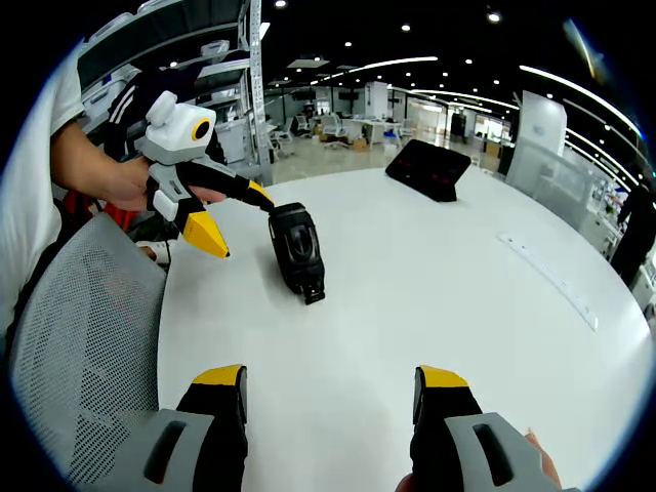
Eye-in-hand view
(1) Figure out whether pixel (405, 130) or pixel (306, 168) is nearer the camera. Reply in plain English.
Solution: Should be pixel (306, 168).
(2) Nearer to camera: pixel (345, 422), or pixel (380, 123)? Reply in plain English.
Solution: Pixel (345, 422) is nearer.
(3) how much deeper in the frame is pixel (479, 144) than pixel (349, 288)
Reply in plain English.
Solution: Approximately 3.67 metres.
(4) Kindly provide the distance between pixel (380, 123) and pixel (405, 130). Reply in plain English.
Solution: Roughly 0.89 metres in a straight line.
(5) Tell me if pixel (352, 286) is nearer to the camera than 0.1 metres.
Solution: No
